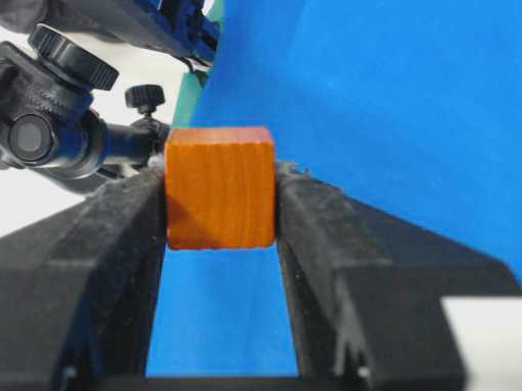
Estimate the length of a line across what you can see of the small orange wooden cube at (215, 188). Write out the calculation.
True size ~ 2.4 cm
Edges: (166, 188), (274, 188)
Size in pixels = 274 - 166 = 108 px
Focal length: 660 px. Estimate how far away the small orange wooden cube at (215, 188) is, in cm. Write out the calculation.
Depth = focal length * true size / size in pixels = 660 * 2.4 / 108 = 14.7 cm
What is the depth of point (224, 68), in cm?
40.7
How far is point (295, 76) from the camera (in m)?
0.421
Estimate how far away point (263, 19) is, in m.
0.420
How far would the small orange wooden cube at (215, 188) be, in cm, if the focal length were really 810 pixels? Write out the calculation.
Depth = focal length * true size / size in pixels = 810 * 2.4 / 108 = 18.0 cm
